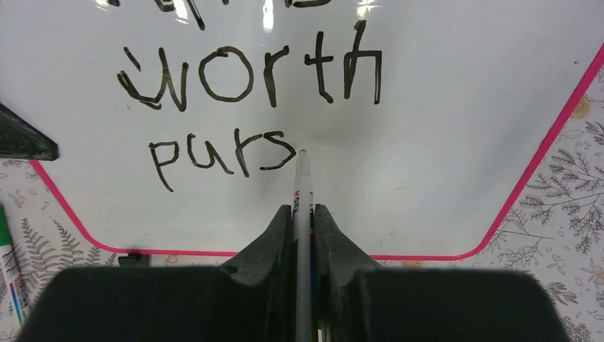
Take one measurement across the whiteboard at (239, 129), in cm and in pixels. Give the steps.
Real size ≈ 32.7 cm
Opposite edges: (38, 129), (549, 129)
Apparent size = 549 - 38 = 511 px
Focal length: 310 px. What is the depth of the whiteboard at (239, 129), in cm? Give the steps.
Depth = focal length × real size / apparent size = 310 × 32.7 / 511 = 19.8 cm
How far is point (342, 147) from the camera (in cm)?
20.5
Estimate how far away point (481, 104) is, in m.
0.185
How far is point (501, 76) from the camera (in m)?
0.174
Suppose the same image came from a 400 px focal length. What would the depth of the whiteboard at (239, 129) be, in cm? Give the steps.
Depth = focal length × real size / apparent size = 400 × 32.7 / 511 = 25.6 cm
